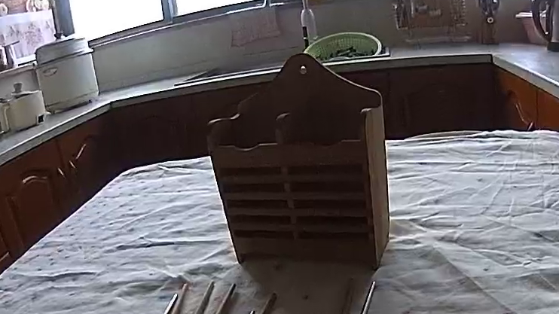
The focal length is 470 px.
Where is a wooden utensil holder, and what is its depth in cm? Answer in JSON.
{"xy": [302, 156], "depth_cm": 38.5}
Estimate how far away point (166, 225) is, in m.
0.56
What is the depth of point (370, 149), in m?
0.37
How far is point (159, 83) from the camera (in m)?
1.93
